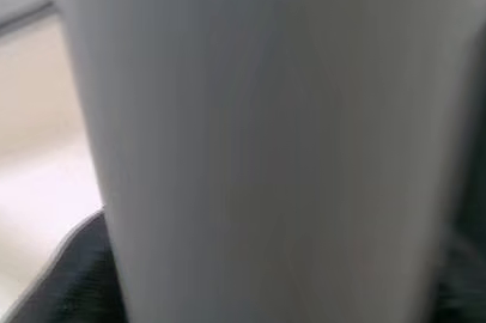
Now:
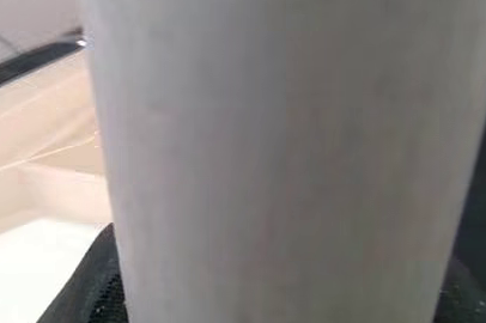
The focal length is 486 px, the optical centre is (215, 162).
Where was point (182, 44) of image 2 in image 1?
out of view
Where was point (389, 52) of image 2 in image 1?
out of view
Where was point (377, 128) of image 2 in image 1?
out of view
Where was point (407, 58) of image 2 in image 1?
out of view
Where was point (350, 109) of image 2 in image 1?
out of view
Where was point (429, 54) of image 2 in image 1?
out of view
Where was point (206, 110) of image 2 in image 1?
out of view
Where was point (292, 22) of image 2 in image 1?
out of view
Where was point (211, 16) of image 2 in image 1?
out of view
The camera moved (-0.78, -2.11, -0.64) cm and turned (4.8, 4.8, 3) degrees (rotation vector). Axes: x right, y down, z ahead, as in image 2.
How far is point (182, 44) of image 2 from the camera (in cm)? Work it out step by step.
Match in image 1: out of view, so can't triangulate
Estimated depth ≈ 4.9 cm
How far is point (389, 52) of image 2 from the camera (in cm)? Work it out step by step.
Match in image 1: out of view, so can't triangulate
Estimated depth ≈ 4.7 cm
